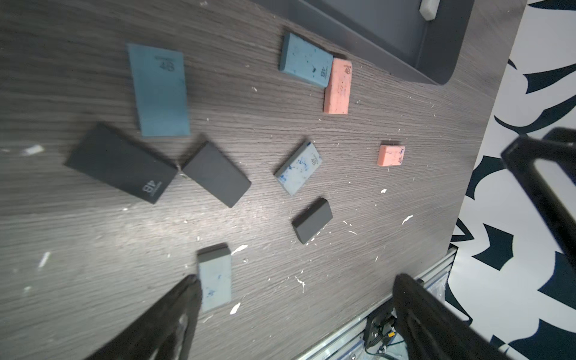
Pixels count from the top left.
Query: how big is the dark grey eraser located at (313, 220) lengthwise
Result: ~0.046 metres
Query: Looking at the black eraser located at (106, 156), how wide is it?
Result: ~0.025 metres
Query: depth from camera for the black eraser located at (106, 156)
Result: ~0.107 metres
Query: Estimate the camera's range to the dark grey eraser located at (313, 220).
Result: ~0.210 metres
